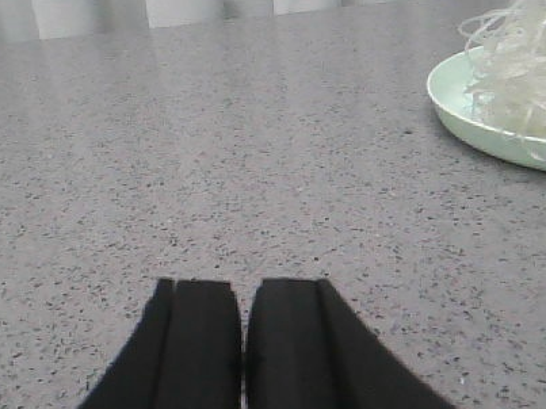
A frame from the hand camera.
> Find the depth of pixel (523, 115).
about 30.3 cm
> Who's closer to the camera, pixel (220, 299) or pixel (287, 190)?
pixel (220, 299)
> Who is nearer to the camera, pixel (249, 344) or pixel (7, 408)?
pixel (249, 344)
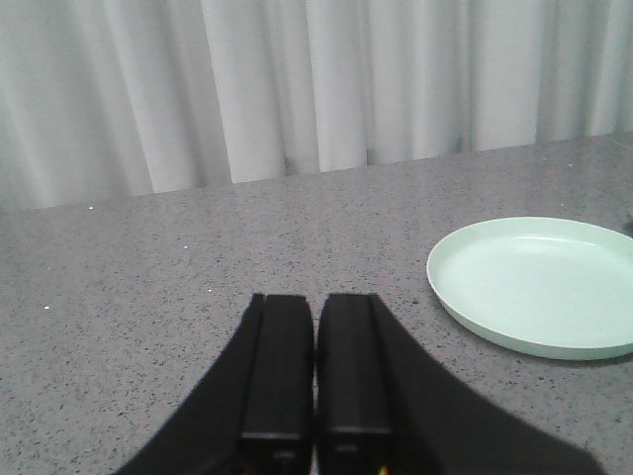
> Find the depth of pixel (530, 144).
about 70.7 cm
> Who's closer to the camera, pixel (33, 345) or pixel (600, 341)?
pixel (600, 341)
> Who is nearer to the camera, pixel (364, 30) or pixel (144, 438)?
pixel (144, 438)
